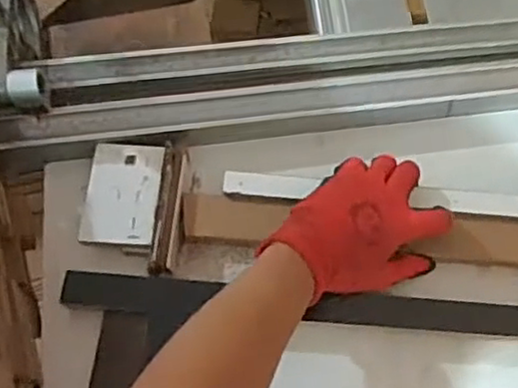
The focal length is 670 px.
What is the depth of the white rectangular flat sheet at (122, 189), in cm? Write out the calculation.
Edges: (128, 144), (114, 244)
True span ≈ 9.3 cm
Span in the image = √((128 - 114)² + (244 - 144)²) = 101 px
Distance from the camera = focal length × true span / span in the image = 670 × 9.3 / 101 = 61.7 cm
